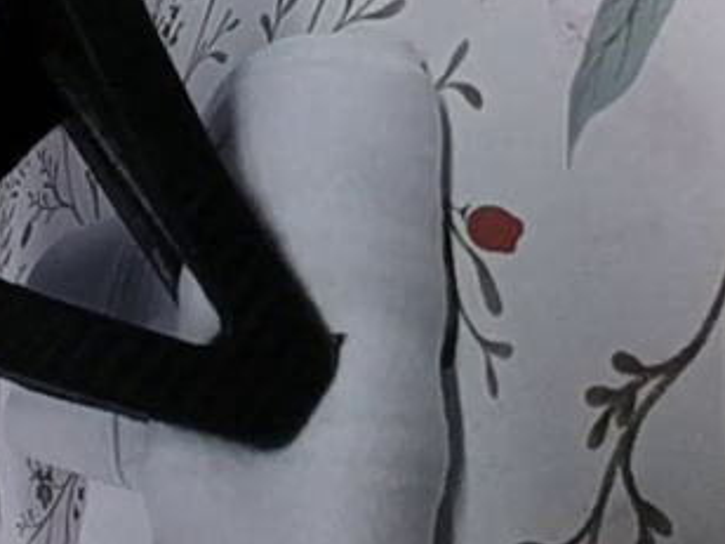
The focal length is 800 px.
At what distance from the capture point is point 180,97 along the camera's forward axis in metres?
0.100

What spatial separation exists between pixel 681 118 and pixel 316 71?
56 millimetres

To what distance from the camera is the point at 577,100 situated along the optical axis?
0.370 ft

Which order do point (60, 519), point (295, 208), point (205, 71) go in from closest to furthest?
point (295, 208) < point (205, 71) < point (60, 519)

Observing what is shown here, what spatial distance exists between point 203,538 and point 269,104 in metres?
0.066

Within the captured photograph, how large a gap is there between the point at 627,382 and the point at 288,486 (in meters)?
0.047

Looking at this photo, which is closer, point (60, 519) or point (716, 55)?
point (716, 55)

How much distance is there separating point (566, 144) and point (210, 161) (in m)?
0.051

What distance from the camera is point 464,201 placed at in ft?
0.412

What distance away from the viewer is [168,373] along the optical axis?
0.098 m

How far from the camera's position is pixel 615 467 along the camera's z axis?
10.2cm

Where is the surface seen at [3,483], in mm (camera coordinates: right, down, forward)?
(-118, 72, 243)

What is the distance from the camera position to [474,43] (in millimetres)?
128

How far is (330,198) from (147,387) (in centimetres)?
3.9

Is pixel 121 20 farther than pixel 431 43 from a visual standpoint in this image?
No

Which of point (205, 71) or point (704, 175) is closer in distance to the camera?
point (704, 175)

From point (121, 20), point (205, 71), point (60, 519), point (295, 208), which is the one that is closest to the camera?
point (121, 20)

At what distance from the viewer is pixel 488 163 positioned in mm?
123

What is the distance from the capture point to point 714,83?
98mm

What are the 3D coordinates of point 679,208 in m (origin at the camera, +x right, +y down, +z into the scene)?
(0.042, -0.008, 0.100)

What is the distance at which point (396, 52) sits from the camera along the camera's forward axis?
0.459 feet

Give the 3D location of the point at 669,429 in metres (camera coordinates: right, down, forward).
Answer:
(0.039, 0.021, 0.097)
